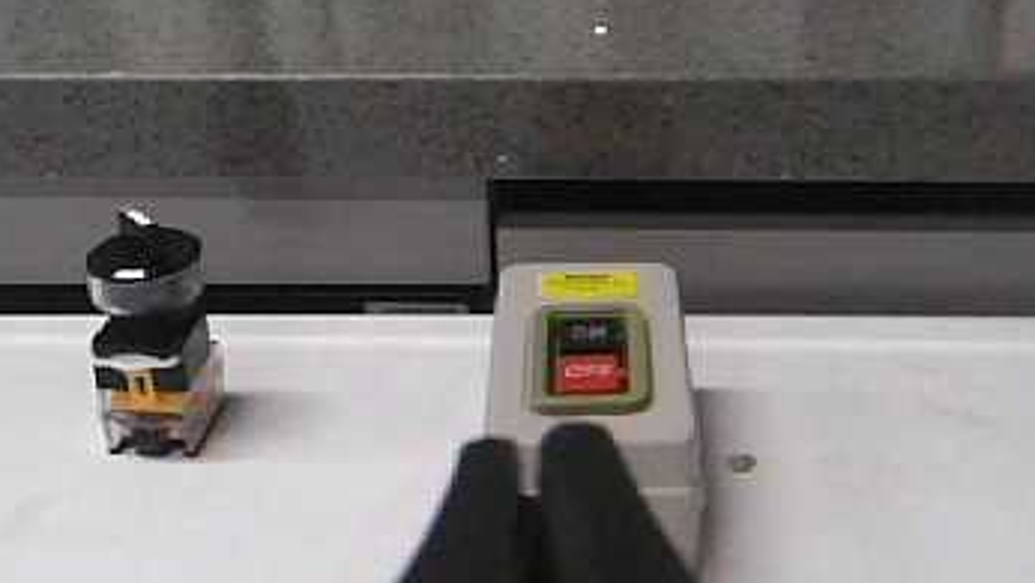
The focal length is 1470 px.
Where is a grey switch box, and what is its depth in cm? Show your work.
Pixel: (590, 339)
Opposite edges: (489, 415), (695, 415)
Apparent span = 695 - 489 = 206 px
Real span ~ 5.5 cm
Depth = focal length * real span / apparent span = 1470 * 5.5 / 206 = 39.2 cm
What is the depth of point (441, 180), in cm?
52.8
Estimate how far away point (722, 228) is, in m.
0.532
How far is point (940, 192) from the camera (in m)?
0.528
